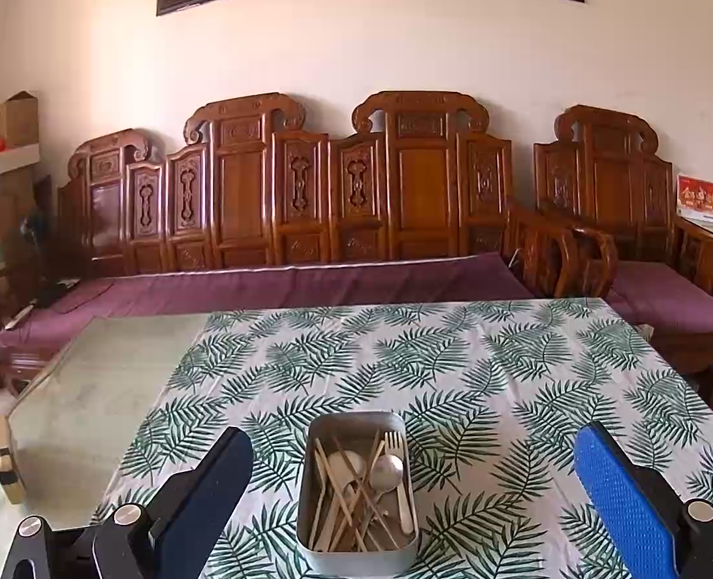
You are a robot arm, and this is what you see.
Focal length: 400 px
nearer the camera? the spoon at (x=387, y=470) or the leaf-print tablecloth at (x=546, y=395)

spoon

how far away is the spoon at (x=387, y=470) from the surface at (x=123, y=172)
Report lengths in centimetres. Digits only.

171.7

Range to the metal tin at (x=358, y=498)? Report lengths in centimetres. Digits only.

42.4

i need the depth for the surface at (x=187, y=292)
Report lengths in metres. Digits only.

1.352

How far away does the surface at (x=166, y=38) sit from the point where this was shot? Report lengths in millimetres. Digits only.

1363

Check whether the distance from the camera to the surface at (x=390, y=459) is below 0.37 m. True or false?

false

